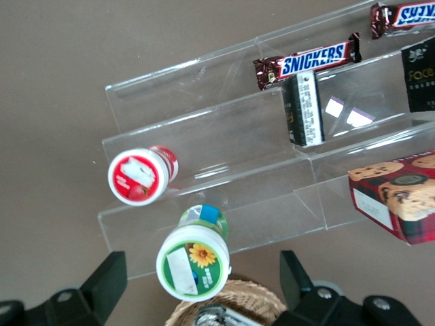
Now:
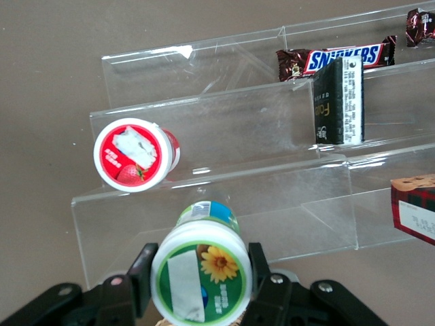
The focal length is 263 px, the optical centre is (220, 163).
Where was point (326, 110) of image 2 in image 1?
[291, 117]
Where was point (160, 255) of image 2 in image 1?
[161, 252]
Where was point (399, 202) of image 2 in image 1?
[354, 189]
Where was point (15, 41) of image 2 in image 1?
[34, 82]
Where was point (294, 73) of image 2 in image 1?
[270, 79]
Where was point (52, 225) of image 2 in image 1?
[86, 231]
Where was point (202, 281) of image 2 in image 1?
[192, 267]
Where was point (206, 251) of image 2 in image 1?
[192, 247]
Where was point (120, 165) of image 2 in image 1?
[129, 187]
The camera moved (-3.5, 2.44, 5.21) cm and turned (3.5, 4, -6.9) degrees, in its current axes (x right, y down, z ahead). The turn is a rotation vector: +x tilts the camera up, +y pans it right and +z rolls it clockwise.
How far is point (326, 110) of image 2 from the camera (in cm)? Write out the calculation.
Match in image 1: (291, 117)
Lens distortion: small
Without the rotation = (291, 117) rotated by (-3.5, -4, 6.9) degrees = (275, 142)
Shift in x = 275 − 326 = -51 px
Pixels from centre = 275 − 220 = 55 px
Depth = (focal length × move right − pixels from centre × move ahead) ÷ shift = (263 × (-3.5) − 55 × 5.21) ÷ (-51) = (-920.5 − 286.55) ÷ (-51) = -1207.05 ÷ (-51) = 23.7 cm
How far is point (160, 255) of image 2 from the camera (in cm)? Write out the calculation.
Match in image 1: (161, 252)
Lens distortion: small
Without the rotation = (161, 252) rotated by (-3.5, -4, 6.9) degrees = (128, 263)
Shift in x = 128 − 160 = -32 px
Pixels from centre = 128 − 220 = -92 px
Depth = (focal length × move right − pixels from centre × move ahead) ÷ shift = (263 × (-3.5) − (-92) × 5.21) ÷ (-32) = (-920.5 − (-479.32)) ÷ (-32) = -441.18 ÷ (-32) = 13.8 cm
